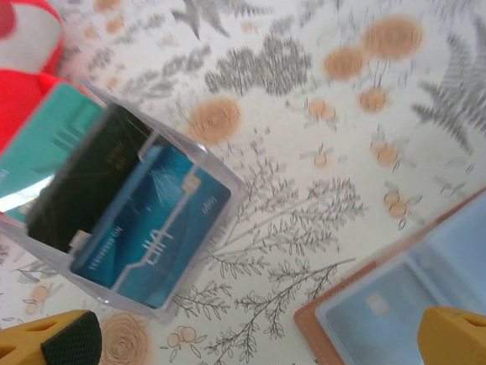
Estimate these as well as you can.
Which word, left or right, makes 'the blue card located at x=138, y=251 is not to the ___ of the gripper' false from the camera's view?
Left
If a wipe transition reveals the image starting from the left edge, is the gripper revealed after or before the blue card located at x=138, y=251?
After
